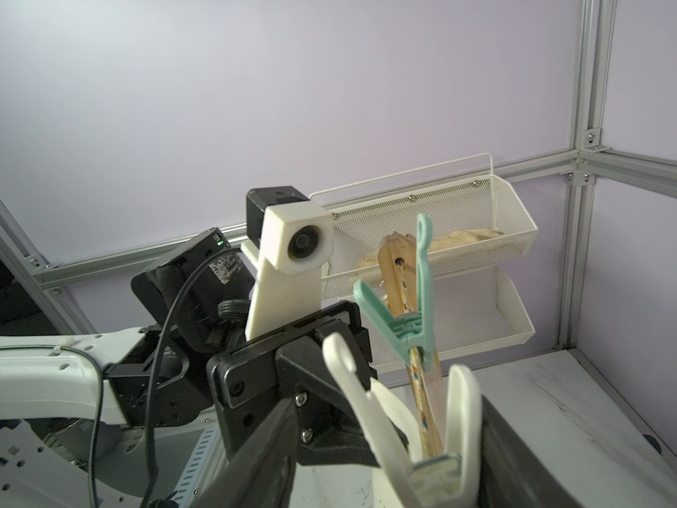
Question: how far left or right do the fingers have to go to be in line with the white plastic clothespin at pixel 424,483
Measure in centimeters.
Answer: 1 cm to the right, approximately.

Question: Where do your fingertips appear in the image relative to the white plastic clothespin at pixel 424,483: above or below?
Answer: In the image, the fingertips are above the white plastic clothespin at pixel 424,483.

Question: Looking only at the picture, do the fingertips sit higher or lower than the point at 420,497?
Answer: The fingertips are higher in the picture.

